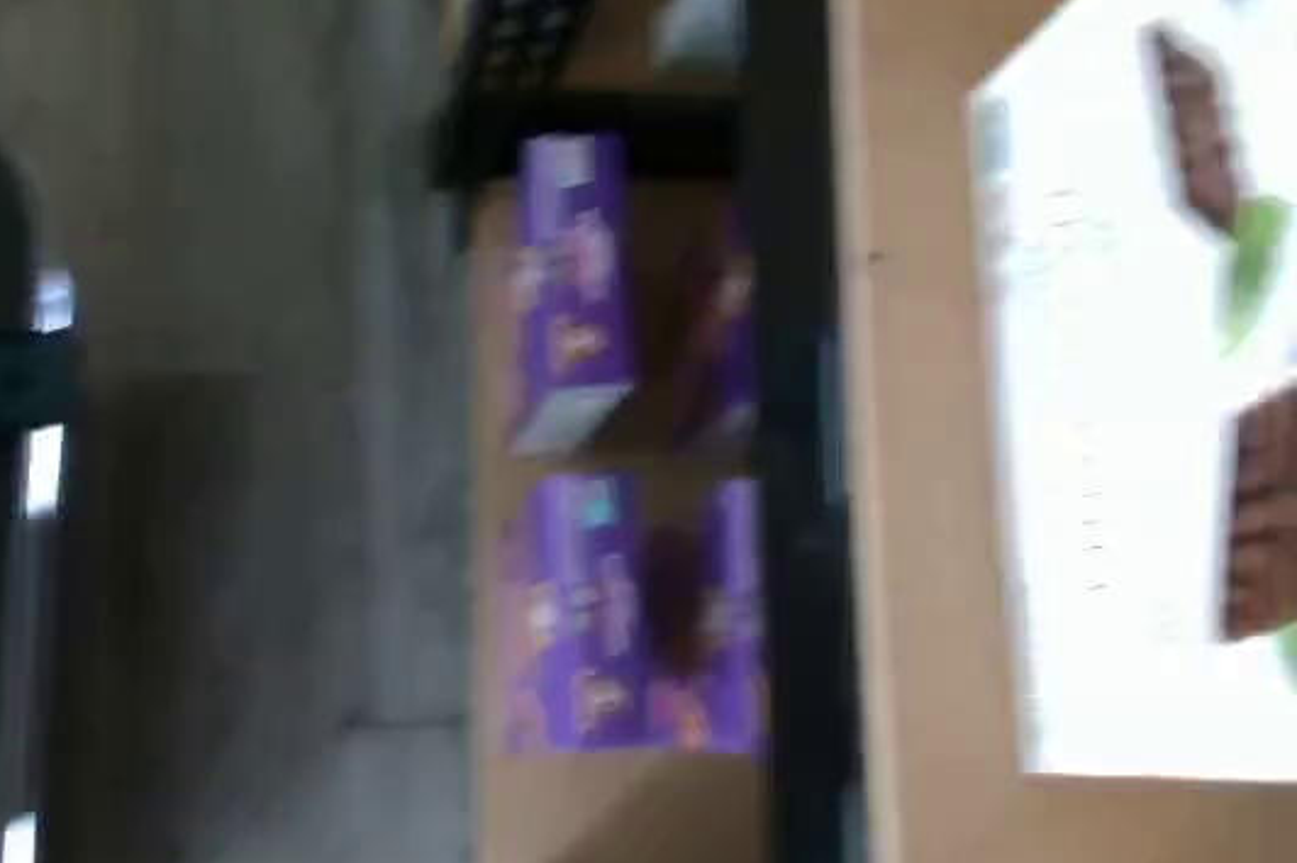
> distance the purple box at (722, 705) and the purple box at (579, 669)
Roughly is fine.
3 in
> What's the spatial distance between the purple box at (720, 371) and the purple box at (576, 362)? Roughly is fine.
5 in
